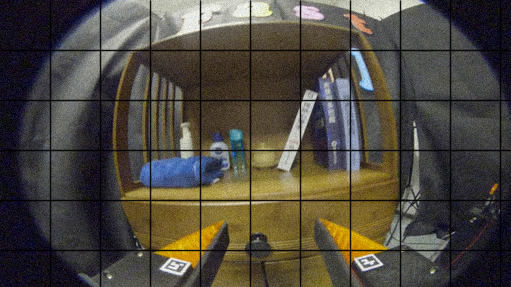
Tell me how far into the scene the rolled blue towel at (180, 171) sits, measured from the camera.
30.1 cm
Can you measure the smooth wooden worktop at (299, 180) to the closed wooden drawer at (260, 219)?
12.0 cm
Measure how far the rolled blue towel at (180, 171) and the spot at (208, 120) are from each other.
34.0 cm
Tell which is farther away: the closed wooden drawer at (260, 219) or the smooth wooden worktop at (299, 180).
The smooth wooden worktop
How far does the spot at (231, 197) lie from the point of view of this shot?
24.2 cm
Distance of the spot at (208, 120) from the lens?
60.1 cm
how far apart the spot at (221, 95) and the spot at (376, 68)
51.4 cm
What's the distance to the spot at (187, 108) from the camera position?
60.4 cm
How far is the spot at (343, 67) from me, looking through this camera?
38.2 cm
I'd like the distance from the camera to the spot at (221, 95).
60.4 cm
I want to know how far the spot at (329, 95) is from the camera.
37.7 cm
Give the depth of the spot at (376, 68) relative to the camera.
24.0 cm
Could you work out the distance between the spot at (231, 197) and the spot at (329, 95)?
34.8 cm
